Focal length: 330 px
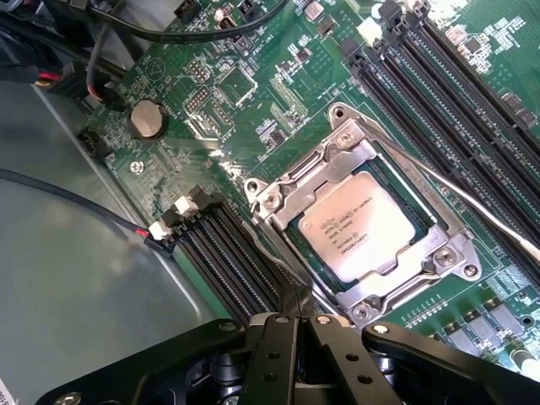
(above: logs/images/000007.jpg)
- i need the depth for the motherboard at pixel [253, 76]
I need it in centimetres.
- 16.8 cm
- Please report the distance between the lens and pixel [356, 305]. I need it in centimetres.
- 15.8 cm
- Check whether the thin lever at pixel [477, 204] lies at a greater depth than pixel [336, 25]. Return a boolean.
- false
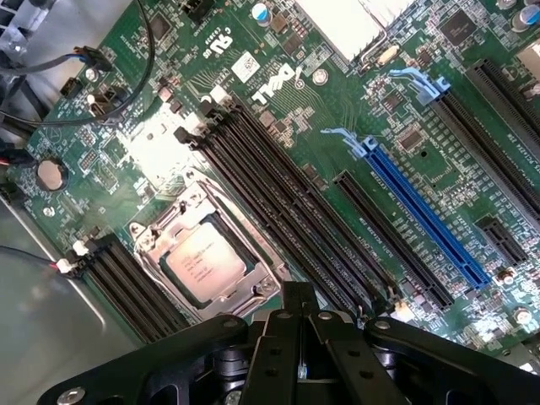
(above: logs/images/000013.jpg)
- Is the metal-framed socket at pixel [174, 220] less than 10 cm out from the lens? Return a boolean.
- false
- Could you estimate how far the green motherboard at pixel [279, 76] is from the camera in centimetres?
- 17.9 cm
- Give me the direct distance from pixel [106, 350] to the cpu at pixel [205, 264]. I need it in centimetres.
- 9.6 cm
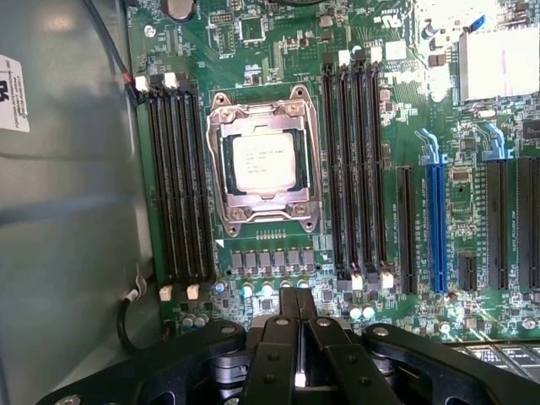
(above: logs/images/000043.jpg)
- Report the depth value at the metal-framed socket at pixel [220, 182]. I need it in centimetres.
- 23.9 cm
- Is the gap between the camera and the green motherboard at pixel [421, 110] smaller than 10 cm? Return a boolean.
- false
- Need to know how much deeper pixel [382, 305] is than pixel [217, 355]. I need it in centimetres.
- 14.6 cm
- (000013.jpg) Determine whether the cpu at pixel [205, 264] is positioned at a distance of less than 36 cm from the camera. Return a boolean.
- true
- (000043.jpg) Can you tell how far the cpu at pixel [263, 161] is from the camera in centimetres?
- 23.1 cm
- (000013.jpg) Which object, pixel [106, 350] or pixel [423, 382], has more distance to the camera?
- pixel [106, 350]
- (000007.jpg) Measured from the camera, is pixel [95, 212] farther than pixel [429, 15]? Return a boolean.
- true
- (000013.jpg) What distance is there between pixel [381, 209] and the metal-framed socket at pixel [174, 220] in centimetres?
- 12.3 cm
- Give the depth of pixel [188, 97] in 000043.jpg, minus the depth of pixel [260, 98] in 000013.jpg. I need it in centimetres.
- 4.9 cm
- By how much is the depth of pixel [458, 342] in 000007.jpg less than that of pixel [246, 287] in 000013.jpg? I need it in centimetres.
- 4.9 cm
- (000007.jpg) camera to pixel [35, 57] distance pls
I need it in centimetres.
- 20.7 cm
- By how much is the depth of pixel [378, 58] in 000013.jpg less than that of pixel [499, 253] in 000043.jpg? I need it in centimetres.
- 5.6 cm
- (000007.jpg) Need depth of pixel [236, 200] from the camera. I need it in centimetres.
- 17.7 cm
